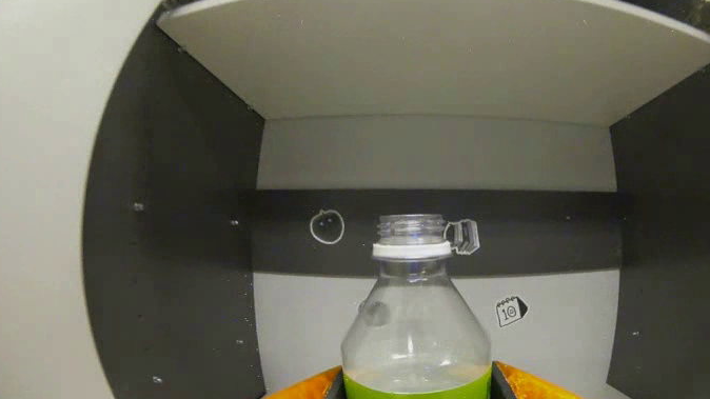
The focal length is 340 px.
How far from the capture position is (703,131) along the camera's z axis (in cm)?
17.4

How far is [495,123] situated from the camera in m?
0.39

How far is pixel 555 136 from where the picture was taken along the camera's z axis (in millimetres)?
373

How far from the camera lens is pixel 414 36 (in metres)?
0.24

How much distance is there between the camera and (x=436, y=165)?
0.39m

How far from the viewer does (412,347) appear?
0.339 feet

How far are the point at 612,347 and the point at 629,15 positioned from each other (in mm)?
448

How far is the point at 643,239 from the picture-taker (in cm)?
28.1

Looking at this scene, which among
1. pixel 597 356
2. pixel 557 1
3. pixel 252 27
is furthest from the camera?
pixel 597 356

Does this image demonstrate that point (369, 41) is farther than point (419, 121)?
No

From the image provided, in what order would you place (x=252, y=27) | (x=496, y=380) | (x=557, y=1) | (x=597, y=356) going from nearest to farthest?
1. (x=496, y=380)
2. (x=557, y=1)
3. (x=252, y=27)
4. (x=597, y=356)

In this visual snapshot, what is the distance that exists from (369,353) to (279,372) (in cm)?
33.3

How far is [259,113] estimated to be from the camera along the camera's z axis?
0.41 meters

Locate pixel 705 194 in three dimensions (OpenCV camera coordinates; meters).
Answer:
(0.307, -0.012, 0.177)

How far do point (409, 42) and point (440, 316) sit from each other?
0.806ft

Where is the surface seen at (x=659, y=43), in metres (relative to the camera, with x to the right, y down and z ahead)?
(0.244, -0.161, 0.166)

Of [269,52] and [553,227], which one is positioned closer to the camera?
[269,52]

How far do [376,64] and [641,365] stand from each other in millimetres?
480

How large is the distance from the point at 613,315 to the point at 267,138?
20.87 inches

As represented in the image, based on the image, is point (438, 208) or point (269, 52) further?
point (438, 208)

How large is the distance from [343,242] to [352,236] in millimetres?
13

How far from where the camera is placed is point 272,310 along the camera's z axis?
0.38 meters

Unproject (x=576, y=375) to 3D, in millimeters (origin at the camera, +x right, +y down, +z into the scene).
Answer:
(279, 265, 313)
